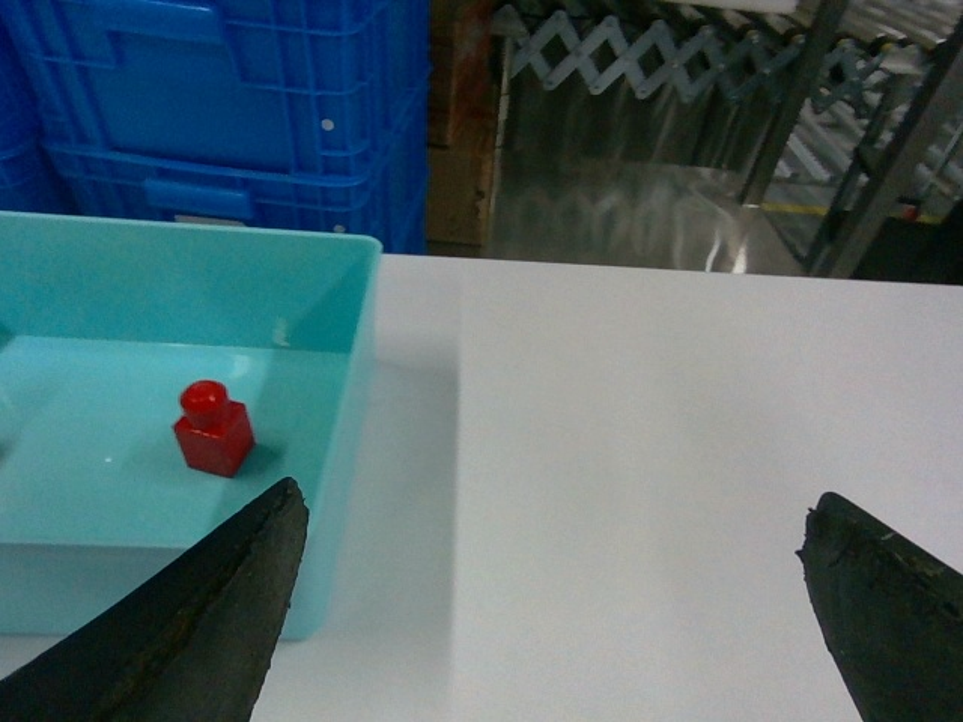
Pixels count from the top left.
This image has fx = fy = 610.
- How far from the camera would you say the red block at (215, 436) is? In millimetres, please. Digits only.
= 346
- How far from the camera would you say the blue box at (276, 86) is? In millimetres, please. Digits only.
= 523
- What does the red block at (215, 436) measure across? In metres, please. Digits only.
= 0.042
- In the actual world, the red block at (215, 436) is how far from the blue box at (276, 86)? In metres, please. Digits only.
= 0.338
